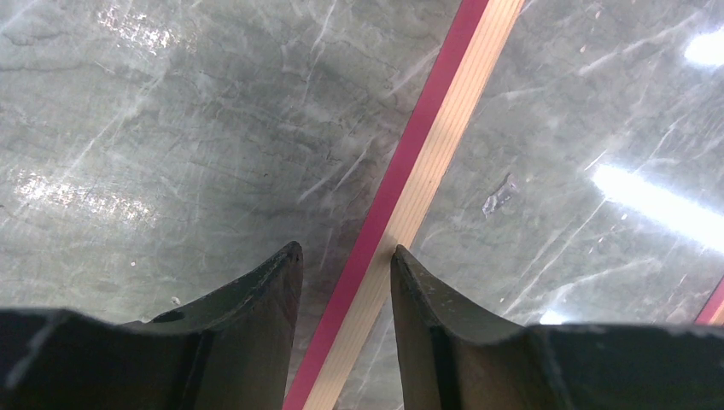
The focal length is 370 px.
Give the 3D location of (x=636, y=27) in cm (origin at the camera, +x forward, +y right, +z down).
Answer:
(18.3, 13.8, -9.0)

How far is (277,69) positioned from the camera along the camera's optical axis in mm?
133

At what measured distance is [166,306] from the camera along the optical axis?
14.7 centimetres

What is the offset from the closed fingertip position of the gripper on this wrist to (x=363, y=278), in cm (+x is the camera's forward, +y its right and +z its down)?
(0.9, 0.7, 1.3)

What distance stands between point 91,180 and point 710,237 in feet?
1.237

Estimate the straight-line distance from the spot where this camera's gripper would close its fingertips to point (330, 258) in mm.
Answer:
18

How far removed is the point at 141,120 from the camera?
124 mm

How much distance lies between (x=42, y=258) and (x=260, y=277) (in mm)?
86

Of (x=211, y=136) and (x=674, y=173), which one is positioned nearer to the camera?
(x=211, y=136)

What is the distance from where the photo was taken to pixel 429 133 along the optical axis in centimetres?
15.1

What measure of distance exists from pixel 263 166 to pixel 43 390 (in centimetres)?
11.3

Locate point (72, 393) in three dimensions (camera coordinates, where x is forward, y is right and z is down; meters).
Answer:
(0.038, -0.030, 0.019)

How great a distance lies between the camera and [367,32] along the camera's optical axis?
14.0 centimetres

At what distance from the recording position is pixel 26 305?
0.130 meters

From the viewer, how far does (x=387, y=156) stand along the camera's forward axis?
159 mm

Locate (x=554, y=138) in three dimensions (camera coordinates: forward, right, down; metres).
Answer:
(0.187, 0.099, -0.035)

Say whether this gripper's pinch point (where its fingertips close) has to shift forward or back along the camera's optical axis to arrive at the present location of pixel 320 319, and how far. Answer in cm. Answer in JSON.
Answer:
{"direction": "forward", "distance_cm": 2.2}

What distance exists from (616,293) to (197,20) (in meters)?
0.288

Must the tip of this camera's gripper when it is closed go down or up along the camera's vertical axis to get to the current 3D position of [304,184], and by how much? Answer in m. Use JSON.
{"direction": "up", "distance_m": 0.027}

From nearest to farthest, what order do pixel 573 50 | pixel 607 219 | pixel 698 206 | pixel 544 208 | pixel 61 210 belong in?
pixel 61 210 < pixel 573 50 < pixel 544 208 < pixel 607 219 < pixel 698 206

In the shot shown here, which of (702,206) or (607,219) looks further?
(702,206)

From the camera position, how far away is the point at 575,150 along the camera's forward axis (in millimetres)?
194

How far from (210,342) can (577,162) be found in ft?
0.663

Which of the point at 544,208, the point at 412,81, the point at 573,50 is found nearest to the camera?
the point at 412,81

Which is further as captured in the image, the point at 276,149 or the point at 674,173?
the point at 674,173

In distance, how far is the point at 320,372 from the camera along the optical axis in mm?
162

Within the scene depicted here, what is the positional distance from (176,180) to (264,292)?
0.065m
